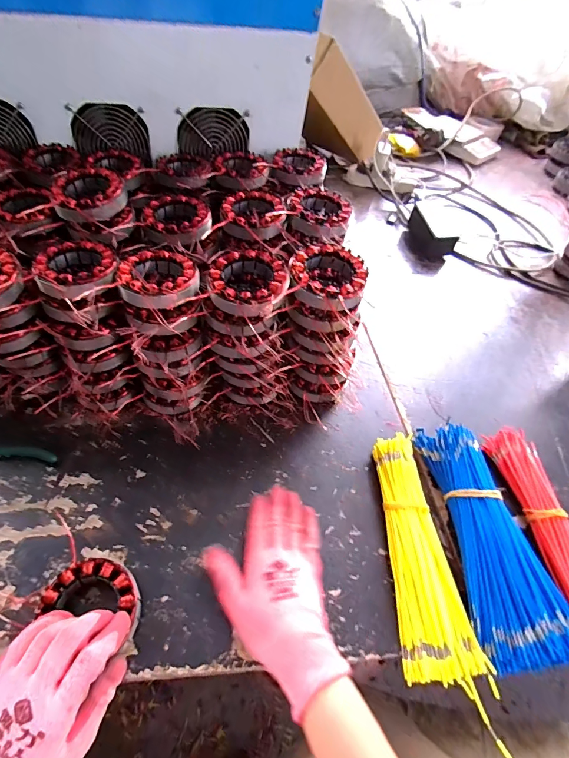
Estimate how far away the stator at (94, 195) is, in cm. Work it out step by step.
Edge pixels: (51, 195), (127, 195)
Physical span ≈ 9.5 cm
Span in the image = 127 - 51 = 76 px
Focal length ≈ 370 px
Depth = focal length × physical span / span in the image = 370 × 9.5 / 76 = 46.2 cm
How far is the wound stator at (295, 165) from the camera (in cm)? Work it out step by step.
Edge pixels: (270, 167), (327, 167)
Physical span ≈ 9.3 cm
Span in the image = 327 - 270 = 57 px
Depth = focal length × physical span / span in the image = 370 × 9.3 / 57 = 60.4 cm
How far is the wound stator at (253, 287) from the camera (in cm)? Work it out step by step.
Edge pixels: (206, 280), (289, 280)
Physical span ≈ 9.2 cm
Span in the image = 289 - 206 = 83 px
Depth = focal length × physical span / span in the image = 370 × 9.2 / 83 = 41.0 cm
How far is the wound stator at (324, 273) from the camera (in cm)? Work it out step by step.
Edge pixels: (289, 270), (368, 271)
Physical span ≈ 8.9 cm
Span in the image = √((368 - 289)² + (271 - 270)²) = 79 px
Depth = focal length × physical span / span in the image = 370 × 8.9 / 79 = 41.7 cm
